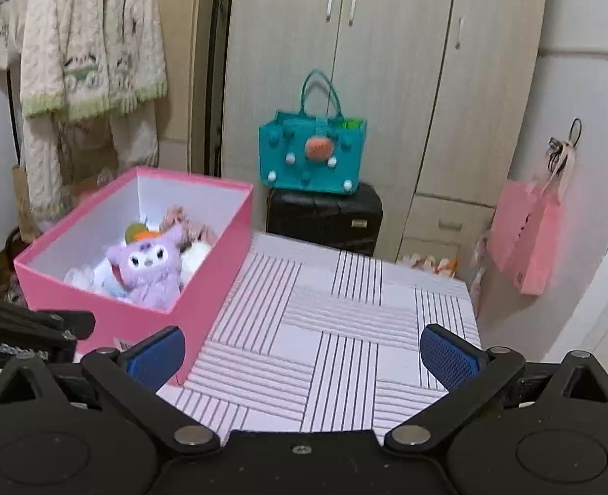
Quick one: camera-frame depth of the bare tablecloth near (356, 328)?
451 mm.
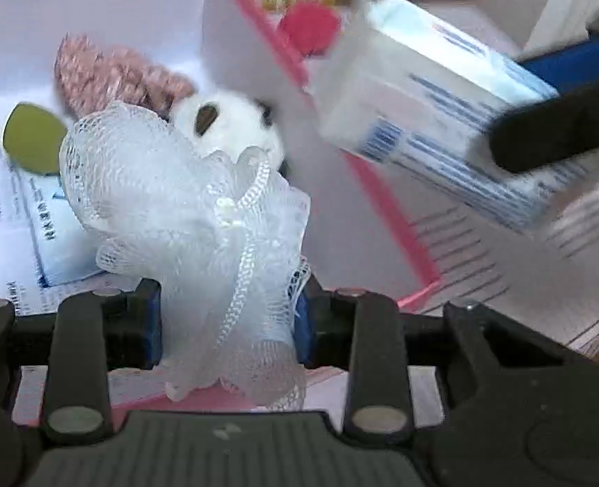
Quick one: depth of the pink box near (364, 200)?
250 mm.
